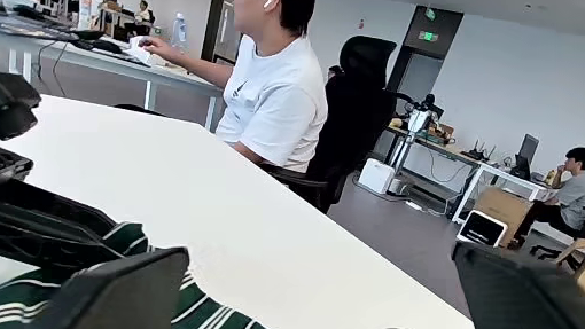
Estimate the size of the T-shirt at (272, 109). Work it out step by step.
True size ≈ 36.3 cm
Edge pixels: (258, 154), (297, 39)
Size in pixels = √((297 − 258)² + (154 − 39)²) = 121 px
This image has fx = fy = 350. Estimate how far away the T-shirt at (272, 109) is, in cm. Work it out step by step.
Distance = focal length × true size ÷ size in pixels = 350 × 36.3 ÷ 121 = 105.0 cm
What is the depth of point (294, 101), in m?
0.987
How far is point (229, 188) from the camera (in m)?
0.569
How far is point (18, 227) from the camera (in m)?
0.216
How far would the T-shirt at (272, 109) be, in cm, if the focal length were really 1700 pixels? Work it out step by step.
Distance = focal length × true size ÷ size in pixels = 1700 × 36.3 ÷ 121 = 510.0 cm
